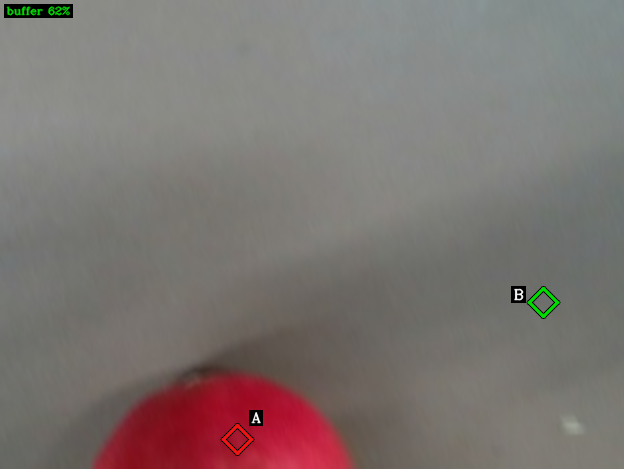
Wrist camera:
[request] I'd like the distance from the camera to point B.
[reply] 233 mm
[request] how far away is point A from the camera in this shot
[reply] 187 mm
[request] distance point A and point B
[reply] 104 mm
